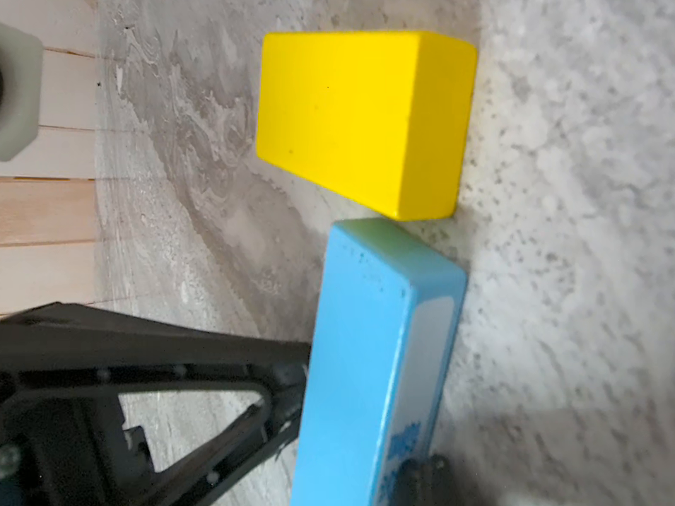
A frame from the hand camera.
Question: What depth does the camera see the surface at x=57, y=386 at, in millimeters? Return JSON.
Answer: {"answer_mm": 108}

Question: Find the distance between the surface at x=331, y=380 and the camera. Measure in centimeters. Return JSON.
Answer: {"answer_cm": 10}

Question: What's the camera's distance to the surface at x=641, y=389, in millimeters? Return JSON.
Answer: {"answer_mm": 61}

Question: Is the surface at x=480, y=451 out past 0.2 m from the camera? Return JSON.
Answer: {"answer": false}

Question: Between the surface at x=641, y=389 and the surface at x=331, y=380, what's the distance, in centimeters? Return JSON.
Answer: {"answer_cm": 6}

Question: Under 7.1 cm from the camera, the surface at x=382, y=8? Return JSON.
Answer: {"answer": false}

